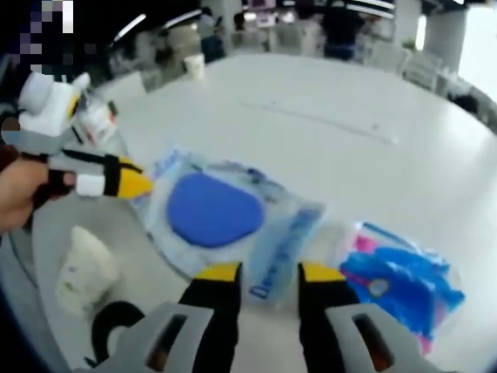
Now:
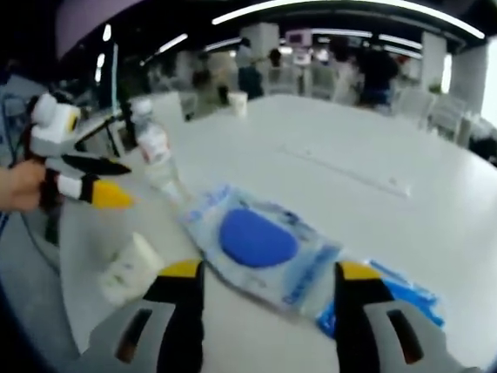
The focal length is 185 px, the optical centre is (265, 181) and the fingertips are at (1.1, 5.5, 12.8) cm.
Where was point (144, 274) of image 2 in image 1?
[95, 275]
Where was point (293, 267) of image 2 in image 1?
[262, 241]
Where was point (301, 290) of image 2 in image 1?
[274, 273]
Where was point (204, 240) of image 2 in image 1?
[151, 222]
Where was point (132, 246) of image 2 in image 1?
[73, 244]
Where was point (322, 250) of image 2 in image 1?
[298, 215]
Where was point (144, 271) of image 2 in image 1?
[93, 272]
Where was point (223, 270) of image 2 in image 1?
[173, 256]
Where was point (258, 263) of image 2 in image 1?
[215, 242]
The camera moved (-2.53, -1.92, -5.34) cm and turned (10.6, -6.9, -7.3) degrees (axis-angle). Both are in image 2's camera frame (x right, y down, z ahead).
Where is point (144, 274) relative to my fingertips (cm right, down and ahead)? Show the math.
Same point in image 1: (95, 275)
Lens distortion: too large to triangulate
Estimated depth ~ 13.8 cm
Right of the camera ~ -12.0 cm
Down from the camera ~ 9.2 cm
Offset = (right, down, depth) - fingertips = (-12.0, 9.2, 13.8) - (1.1, 5.5, 12.8) = (-13.1, 3.7, 1.0) cm
Between the fingers? no
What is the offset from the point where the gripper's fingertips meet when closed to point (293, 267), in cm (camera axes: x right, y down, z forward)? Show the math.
Same point in image 1: (262, 241)
Lens distortion: too large to triangulate
Estimated depth ~ 18.9 cm
Right of the camera ~ 3.1 cm
Down from the camera ~ 9.5 cm
Offset = (right, down, depth) - fingertips = (3.1, 9.5, 18.9) - (1.1, 5.5, 12.8) = (2.0, 4.0, 6.1) cm
Between the fingers? no
